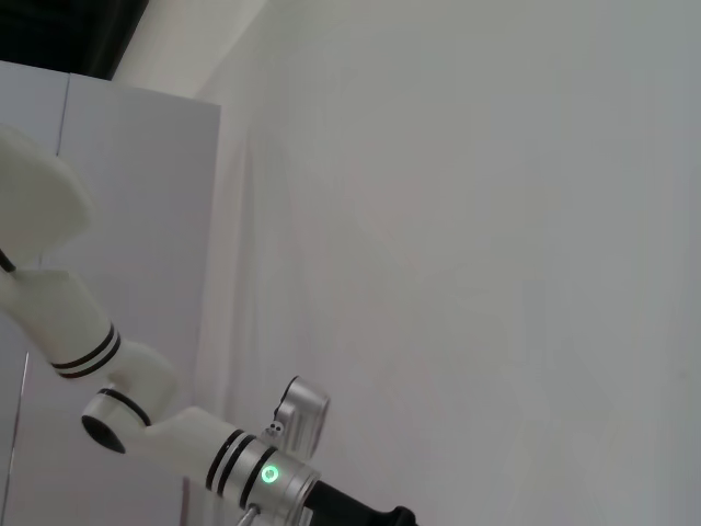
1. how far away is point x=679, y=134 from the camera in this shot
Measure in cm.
approximately 60.2 centimeters
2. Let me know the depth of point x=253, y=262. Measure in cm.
approximately 142.7 centimeters
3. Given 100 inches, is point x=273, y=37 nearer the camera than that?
yes
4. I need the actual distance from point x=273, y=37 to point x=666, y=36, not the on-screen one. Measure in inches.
approximately 39.1 inches
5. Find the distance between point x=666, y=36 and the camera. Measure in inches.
approximately 24.4 inches
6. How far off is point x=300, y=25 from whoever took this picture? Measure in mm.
approximately 1333 millimeters
